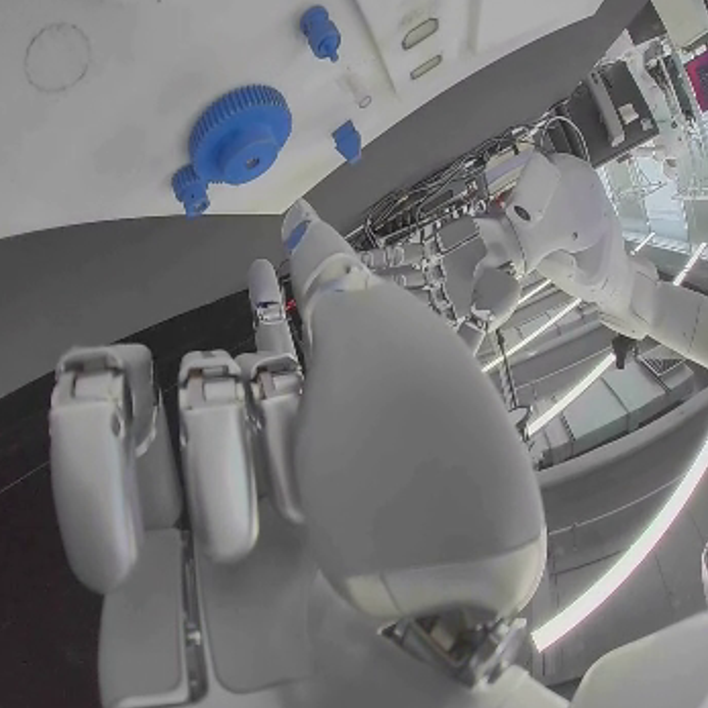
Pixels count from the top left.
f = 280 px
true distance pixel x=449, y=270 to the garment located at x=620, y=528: Can't see any garment
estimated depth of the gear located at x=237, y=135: 11.3 centimeters
